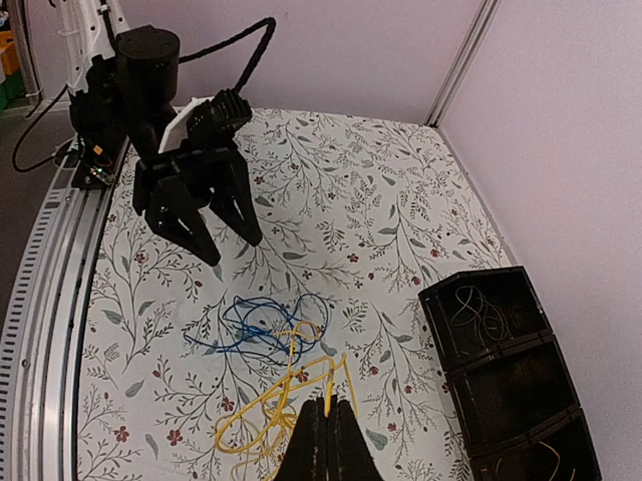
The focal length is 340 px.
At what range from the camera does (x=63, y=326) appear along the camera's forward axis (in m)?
0.344

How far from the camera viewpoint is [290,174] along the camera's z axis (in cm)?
59.6

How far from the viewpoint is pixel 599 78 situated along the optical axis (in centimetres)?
39.0

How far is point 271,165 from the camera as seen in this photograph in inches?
23.55

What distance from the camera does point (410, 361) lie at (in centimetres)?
43.1

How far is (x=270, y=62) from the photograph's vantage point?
686 mm

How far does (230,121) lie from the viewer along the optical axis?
0.226m

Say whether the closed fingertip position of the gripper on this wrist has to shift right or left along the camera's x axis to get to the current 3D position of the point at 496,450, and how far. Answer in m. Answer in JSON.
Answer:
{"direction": "right", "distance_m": 0.205}

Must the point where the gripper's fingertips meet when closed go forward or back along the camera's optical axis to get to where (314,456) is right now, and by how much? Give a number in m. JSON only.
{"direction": "back", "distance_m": 0.028}

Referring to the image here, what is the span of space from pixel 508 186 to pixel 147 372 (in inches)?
27.70

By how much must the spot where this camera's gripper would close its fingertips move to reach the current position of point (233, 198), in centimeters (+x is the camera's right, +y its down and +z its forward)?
(-8.6, -9.0, 22.3)

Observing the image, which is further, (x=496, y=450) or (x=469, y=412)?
(x=469, y=412)

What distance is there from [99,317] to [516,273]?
59.4 cm

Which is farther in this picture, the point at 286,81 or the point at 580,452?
the point at 286,81

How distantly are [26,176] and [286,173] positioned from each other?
49.9 centimetres

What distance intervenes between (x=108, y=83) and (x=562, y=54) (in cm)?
70.4

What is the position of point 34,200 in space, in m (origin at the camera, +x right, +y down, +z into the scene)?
(-0.487, -0.064, 0.436)

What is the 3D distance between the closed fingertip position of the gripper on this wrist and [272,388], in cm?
31.2

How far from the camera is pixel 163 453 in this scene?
29.5 centimetres

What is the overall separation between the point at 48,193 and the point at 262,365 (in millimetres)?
459

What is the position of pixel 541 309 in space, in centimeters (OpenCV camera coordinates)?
(32.8, 10.6, 43.4)

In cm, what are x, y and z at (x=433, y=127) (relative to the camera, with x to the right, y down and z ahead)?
(30.8, -30.5, 87.7)

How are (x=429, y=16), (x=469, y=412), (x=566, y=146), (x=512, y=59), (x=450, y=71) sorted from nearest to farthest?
(x=469, y=412) → (x=566, y=146) → (x=512, y=59) → (x=429, y=16) → (x=450, y=71)

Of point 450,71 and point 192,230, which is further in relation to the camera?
point 450,71

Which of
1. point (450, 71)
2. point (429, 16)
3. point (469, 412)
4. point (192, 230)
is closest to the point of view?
point (192, 230)

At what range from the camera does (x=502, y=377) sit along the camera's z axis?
0.436 metres

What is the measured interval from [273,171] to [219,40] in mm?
331
